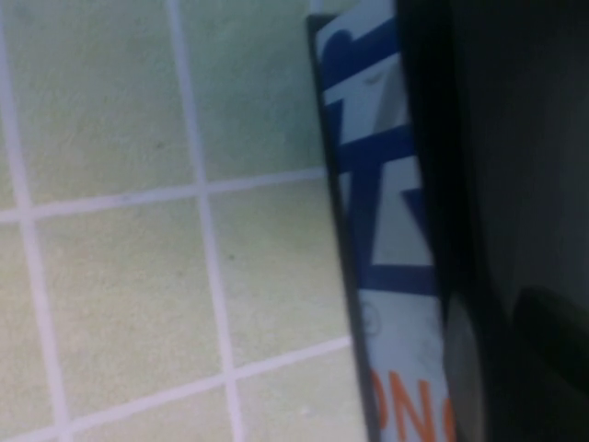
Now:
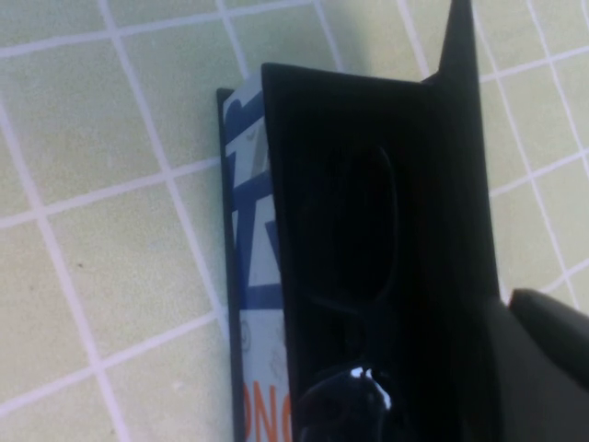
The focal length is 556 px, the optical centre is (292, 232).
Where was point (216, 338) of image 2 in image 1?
[352, 365]
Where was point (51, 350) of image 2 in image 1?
[186, 349]
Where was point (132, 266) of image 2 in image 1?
[282, 268]
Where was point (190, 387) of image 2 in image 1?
[317, 415]
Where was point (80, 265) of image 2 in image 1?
[231, 257]
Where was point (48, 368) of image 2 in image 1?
[179, 369]
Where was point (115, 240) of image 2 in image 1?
[270, 235]
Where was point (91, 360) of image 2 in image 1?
[224, 367]
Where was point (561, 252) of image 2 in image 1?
out of view
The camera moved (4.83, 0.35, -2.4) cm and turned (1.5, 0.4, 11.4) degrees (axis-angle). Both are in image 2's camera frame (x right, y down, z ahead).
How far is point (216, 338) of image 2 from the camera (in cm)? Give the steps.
In image 1: (352, 365)
Lens distortion: small
With the camera's turn undone = (352, 365) rotated by (-1.5, -0.4, -11.4) degrees = (375, 366)
Disparity in x = 375 - 216 = 159 px
Pixels from centre = 375 - 292 = 83 px
Depth = (focal length * move right - pixels from centre * move ahead) / disparity = (556 * 4.83 - 83 * (-2.4)) / 159 = (2685.48 - (-199.2)) / 159 = 2884.68 / 159 = 18.1 cm
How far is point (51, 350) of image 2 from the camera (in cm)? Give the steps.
In image 1: (186, 349)
Lens distortion: small
With the camera's turn undone = (186, 349) rotated by (-1.5, -0.4, -11.4) degrees = (208, 384)
Disparity in x = 208 - 51 = 157 px
Pixels from centre = 208 - 292 = -84 px
Depth = (focal length * move right - pixels from centre * move ahead) / disparity = (556 * 4.83 - (-84) * (-2.4)) / 157 = (2685.48 - 201.6) / 157 = 2483.88 / 157 = 15.8 cm
